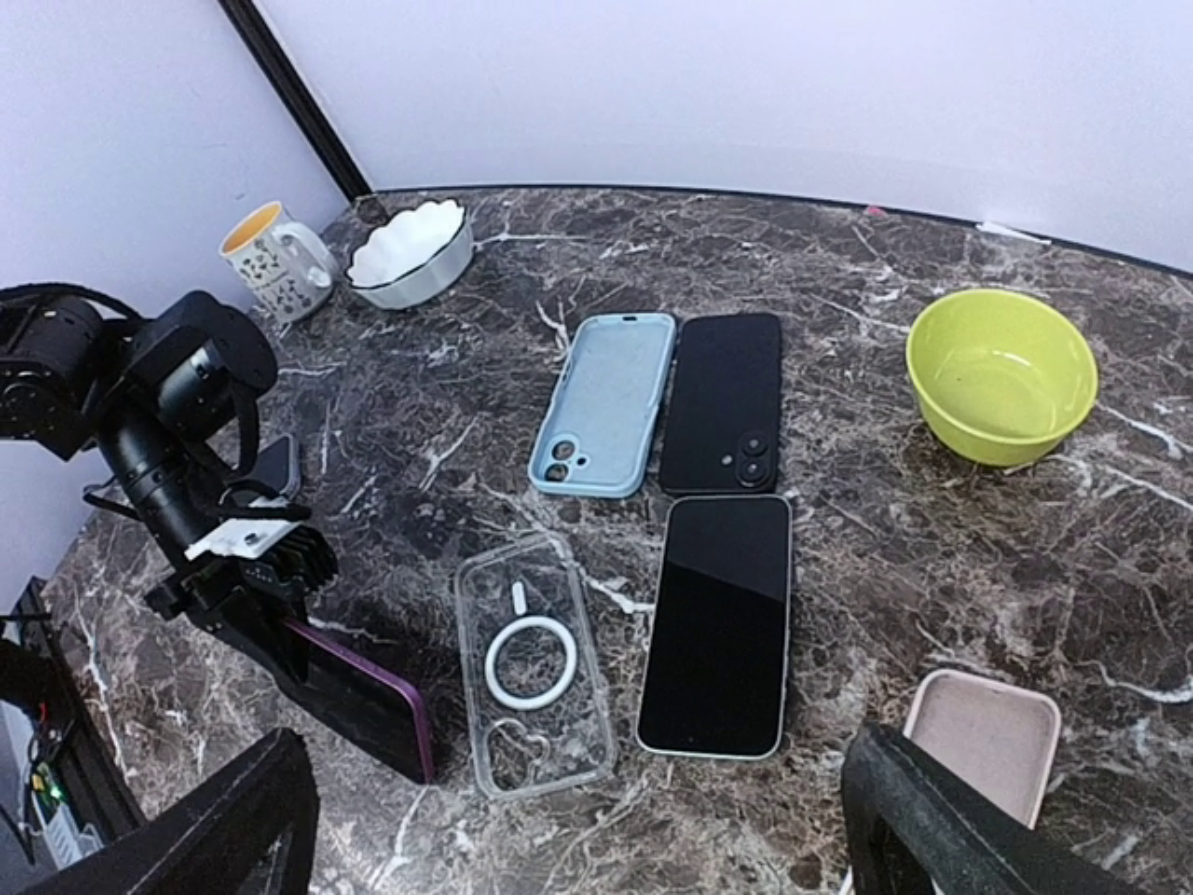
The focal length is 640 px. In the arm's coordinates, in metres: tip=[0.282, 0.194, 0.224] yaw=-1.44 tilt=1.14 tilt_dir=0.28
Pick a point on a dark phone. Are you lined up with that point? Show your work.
Dark phone: at (714, 688)
Spot straight below the gripper: (726, 834)
Gap right in the picture ≈ 0.000 m
Gap up in the picture ≈ 0.072 m
Picture right, in the arm's axes = (cos(yaw), sin(yaw)) = (cos(-1.44), sin(-1.44)) = (0.130, -0.991)
Picture up, in the arm's axes = (-sin(yaw), cos(yaw)) = (0.991, 0.130)
Move = gap right · picture right + gap up · picture up = 0.000 · (0.130, -0.991) + 0.072 · (0.991, 0.130) = (0.071, 0.009) m
Target = tip + move = (0.282, 0.194) + (0.071, 0.009) = (0.353, 0.203) m
Length of the move = √(0.071² + 0.009²) = 0.072 m
Lined up (within 0.02 m)? 0.072 ≥ 0.02, so no
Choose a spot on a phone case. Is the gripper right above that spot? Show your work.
Phone case: at (599, 424)
Spot straight below the gripper: (726, 834)
Gap right in the picture ≈ -0.057 m
Gap up in the picture ≈ 0.258 m
Picture right, in the arm's axes = (cos(yaw), sin(yaw)) = (cos(-1.44), sin(-1.44)) = (0.130, -0.991)
Picture up, in the arm's axes = (-sin(yaw), cos(yaw)) = (0.991, 0.130)
Move = gap right · picture right + gap up · picture up = -0.057 · (0.130, -0.991) + 0.258 · (0.991, 0.130) = (0.248, 0.090) m
Target = tip + move = (0.282, 0.194) + (0.248, 0.090) = (0.530, 0.284) m
Length of the move = √(0.248² + 0.090²) = 0.264 m
Lined up (within 0.02 m)? 0.264 ≥ 0.02, so no
